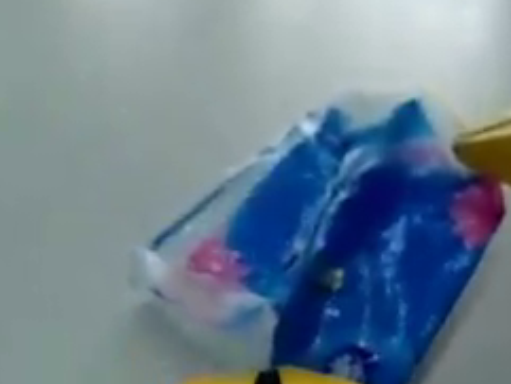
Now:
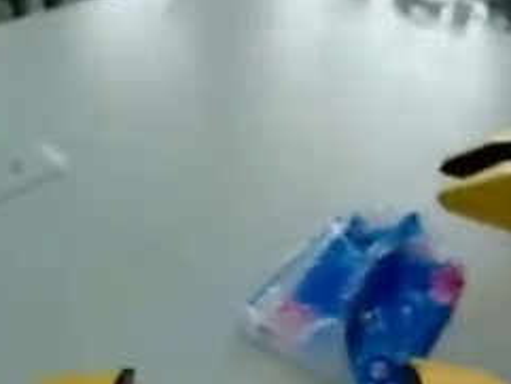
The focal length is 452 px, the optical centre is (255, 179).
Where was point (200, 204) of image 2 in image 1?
[112, 145]
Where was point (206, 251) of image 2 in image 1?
[107, 209]
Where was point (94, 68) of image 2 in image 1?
out of view
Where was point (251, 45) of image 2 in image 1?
out of view
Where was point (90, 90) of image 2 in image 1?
[23, 12]
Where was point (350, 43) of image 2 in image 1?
out of view
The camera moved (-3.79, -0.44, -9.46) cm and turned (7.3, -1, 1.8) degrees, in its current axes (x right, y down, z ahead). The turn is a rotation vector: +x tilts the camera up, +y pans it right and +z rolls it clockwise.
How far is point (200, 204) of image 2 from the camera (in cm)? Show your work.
In image 1: (112, 145)
Lens distortion: too large to triangulate
Estimated depth ~ 36.1 cm
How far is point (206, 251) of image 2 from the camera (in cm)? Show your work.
In image 1: (107, 209)
Lens distortion: too large to triangulate
Estimated depth ~ 32.0 cm
